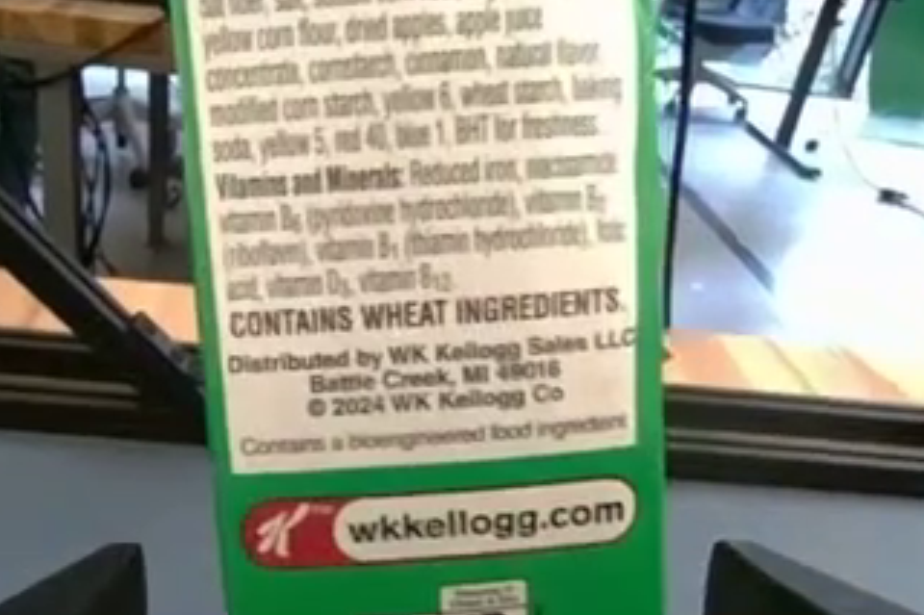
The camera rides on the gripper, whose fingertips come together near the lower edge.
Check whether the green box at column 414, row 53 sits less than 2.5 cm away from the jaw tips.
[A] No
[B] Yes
[A] No
